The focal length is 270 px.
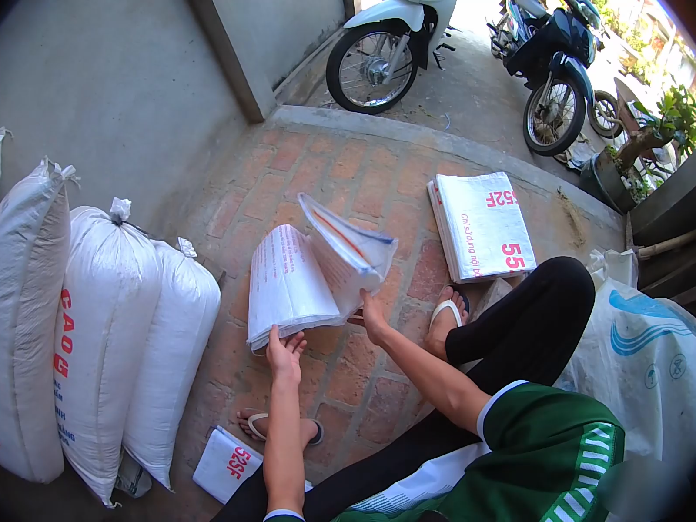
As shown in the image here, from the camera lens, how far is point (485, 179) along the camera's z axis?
2.559 ft

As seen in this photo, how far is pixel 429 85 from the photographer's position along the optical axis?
1.42 meters

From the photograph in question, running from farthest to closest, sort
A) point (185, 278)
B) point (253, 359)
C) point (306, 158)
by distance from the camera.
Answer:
point (306, 158) → point (253, 359) → point (185, 278)

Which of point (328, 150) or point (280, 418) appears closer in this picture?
point (280, 418)

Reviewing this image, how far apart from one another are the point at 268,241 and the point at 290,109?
0.70 meters

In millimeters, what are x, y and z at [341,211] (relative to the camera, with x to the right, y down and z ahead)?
(-20, -160, 859)

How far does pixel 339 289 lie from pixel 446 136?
0.74 m

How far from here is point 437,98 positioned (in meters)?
1.36

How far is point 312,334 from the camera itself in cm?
73.3

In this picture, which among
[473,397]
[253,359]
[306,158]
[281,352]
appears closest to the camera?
[473,397]

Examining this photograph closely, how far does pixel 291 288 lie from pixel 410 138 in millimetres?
726

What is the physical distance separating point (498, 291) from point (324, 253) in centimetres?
50.9

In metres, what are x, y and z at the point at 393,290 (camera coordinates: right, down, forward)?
(0.131, 0.086, 0.765)

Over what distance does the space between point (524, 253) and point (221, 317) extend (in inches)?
38.00

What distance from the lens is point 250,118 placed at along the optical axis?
1009 mm

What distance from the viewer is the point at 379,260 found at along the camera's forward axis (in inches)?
22.99

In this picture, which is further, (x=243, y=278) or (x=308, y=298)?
(x=243, y=278)

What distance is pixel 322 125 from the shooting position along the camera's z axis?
1.00 metres

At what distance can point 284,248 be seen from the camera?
0.71 m

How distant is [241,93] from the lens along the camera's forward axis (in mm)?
872

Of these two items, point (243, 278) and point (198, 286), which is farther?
point (243, 278)

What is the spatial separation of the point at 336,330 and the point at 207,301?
0.36 meters

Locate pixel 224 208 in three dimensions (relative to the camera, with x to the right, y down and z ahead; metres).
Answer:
(-0.463, -0.199, 0.914)
